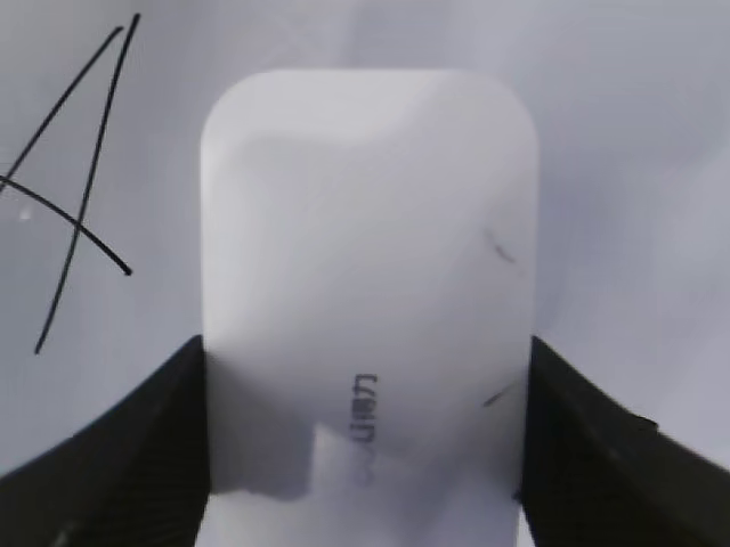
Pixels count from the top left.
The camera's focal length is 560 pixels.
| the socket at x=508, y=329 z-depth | no socket visible |
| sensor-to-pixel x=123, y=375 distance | 21.4 cm |
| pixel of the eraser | x=367, y=285 |
